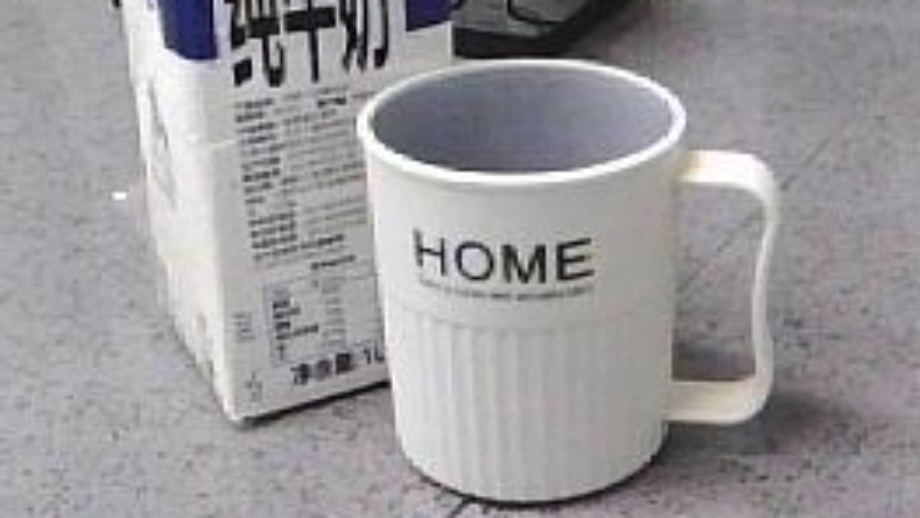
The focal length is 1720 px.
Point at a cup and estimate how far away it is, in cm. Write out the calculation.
Position in the image: (533, 292)
Opposite edges: (554, 60), (606, 487)
Span in pixels = √((606 − 554)² + (487 − 60)²) = 430 px
True span ≈ 11.5 cm
Depth = focal length × true span ÷ span in pixels = 1720 × 11.5 ÷ 430 = 46.0 cm
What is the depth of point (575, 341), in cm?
42.9
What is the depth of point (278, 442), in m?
0.483
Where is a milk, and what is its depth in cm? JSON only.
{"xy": [271, 29], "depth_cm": 43.6}
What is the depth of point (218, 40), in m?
0.431
